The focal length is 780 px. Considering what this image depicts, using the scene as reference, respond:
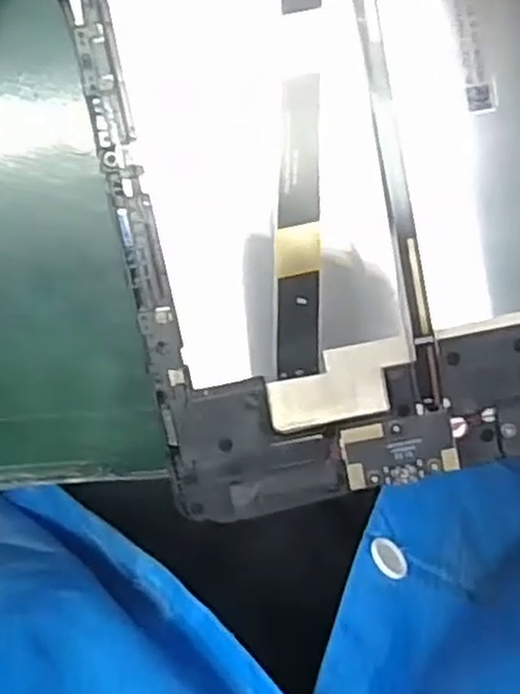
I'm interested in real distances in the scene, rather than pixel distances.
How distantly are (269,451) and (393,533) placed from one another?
142 mm

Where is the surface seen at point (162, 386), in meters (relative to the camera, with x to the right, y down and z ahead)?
(-0.032, 0.012, 0.255)

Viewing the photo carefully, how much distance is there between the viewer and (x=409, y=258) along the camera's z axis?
0.243 m

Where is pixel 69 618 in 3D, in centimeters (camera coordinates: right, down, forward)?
(-7.5, 10.6, 31.1)

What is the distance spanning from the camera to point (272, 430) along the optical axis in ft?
0.846

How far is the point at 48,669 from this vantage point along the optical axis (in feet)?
0.936

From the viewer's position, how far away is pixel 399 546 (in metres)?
0.370

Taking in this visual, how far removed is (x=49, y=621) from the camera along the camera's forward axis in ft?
1.007

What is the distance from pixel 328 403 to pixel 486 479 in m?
0.240

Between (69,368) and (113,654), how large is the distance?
0.110m

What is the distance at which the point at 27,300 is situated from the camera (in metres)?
0.277

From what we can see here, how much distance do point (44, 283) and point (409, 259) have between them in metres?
0.127

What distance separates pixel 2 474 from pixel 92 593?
0.075m

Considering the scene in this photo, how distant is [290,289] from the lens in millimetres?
251

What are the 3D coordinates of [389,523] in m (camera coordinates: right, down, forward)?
(0.063, 0.084, 0.379)

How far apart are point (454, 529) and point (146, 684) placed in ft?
0.607

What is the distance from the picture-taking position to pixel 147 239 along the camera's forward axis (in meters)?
0.247

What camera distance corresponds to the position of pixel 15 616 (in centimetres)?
30.6
